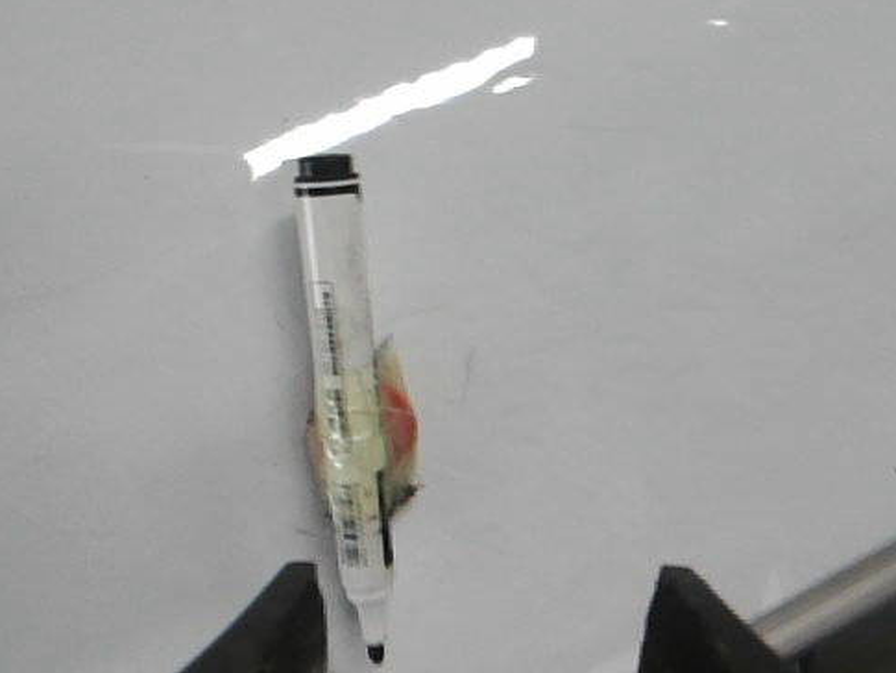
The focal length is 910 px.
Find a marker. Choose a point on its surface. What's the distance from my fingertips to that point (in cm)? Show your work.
Where the fingertips would meet: at (482, 628), depth ~ 11.6 cm
Marker: at (326, 183), depth ~ 20.6 cm
Forward = object depth - fingertip depth = 20.6 - 11.6 = 9.0 cm
Right of the fingertips ~ -3.6 cm
Down from the fingertips ~ -7.5 cm
Straight-line distance = sqrt(forward**2 + right**2 + down**2) = sqrt(9.0**2 + (-3.6)**2 + (-7.5)**2) = 12.3 cm
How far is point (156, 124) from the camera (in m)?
0.218
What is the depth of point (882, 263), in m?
0.290
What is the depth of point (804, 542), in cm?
30.7
